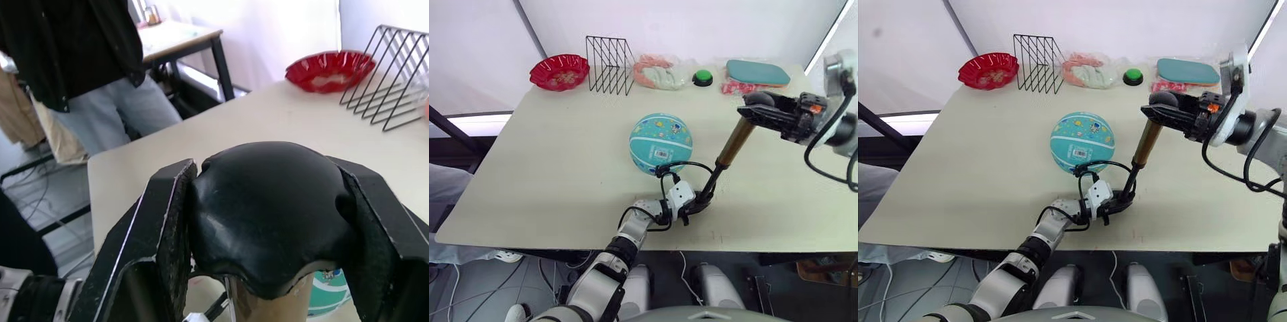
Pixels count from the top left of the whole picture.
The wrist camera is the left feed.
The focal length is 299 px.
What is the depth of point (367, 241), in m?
0.067
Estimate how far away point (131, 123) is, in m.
1.216
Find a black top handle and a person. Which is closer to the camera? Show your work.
Black top handle: pixel (270, 212), depth ≈ 6.5 cm
Person: pixel (69, 44), depth ≈ 93.4 cm
Comparison: 6.5 < 93.4
Closer: black top handle
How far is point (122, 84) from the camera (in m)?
1.095
